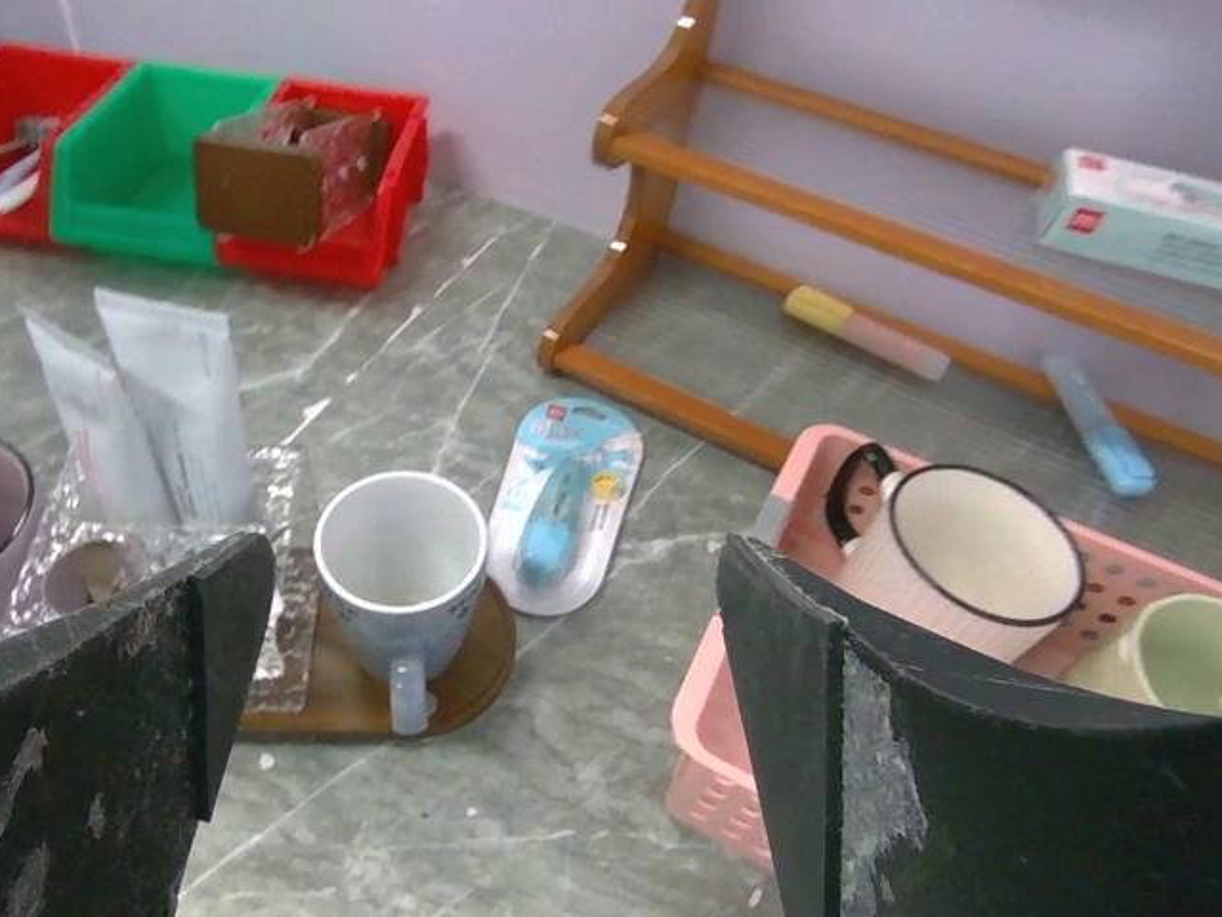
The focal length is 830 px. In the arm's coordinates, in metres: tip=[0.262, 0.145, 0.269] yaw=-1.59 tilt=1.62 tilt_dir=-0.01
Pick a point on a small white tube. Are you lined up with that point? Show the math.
Small white tube: pixel (102, 425)
Where the gripper would land if lowered vertically: below the image
Gap right in the image ≈ -0.143 m
Gap up in the image ≈ 0.127 m
Image right, in the arm's axes = (cos(yaw), sin(yaw)) = (cos(-1.59), sin(-1.59)) = (-0.019, -1.000)
Image up, in the arm's axes = (-sin(yaw), cos(yaw)) = (1.000, -0.019)
Move = gap right × image right + gap up × image up = -0.143 × (-0.019, -1.000) + 0.127 × (1.000, -0.019) = (0.130, 0.141) m
Goal = tip + move = (0.262, 0.145) + (0.130, 0.141) = (0.392, 0.286) m
Distance to move = √(0.130² + 0.141²) = 0.192 m
Lined up (within 0.02 m)? 0.192 ≥ 0.02, so no
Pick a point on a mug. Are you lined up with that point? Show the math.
Mug: pixel (963, 564)
Where the gripper would land if lowered vertically: below the image
Gap right in the image ≈ 0.226 m
Gap up in the image ≈ 0.141 m
Image right, in the arm's axes = (cos(yaw), sin(yaw)) = (cos(-1.59), sin(-1.59)) = (-0.019, -1.000)
Image up, in the arm's axes = (-sin(yaw), cos(yaw)) = (1.000, -0.019)
Move = gap right × image right + gap up × image up = 0.226 × (-0.019, -1.000) + 0.141 × (1.000, -0.019) = (0.137, -0.229) m
Goal = tip + move = (0.262, 0.145) + (0.137, -0.229) = (0.399, -0.084) m
Distance to move = √(0.137² + (-0.229)²) = 0.267 m
Lined up (within 0.02 m)? 0.267 ≥ 0.02, so no
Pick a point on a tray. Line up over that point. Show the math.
Tray: pixel (1137, 577)
Where the gripper would land if lowered vertically: below the image
Gap right in the image ≈ 0.317 m
Gap up in the image ≈ 0.142 m
Image right, in the arm's axes = (cos(yaw), sin(yaw)) = (cos(-1.59), sin(-1.59)) = (-0.019, -1.000)
Image up, in the arm's axes = (-sin(yaw), cos(yaw)) = (1.000, -0.019)
Move = gap right × image right + gap up × image up = 0.317 × (-0.019, -1.000) + 0.142 × (1.000, -0.019) = (0.136, -0.320) m
Goal = tip + move = (0.262, 0.145) + (0.136, -0.320) = (0.398, -0.175) m
Distance to move = √(0.136² + (-0.320)²) = 0.348 m
Lined up before the move (within 0.02 m)? 0.348 ≥ 0.02, so no
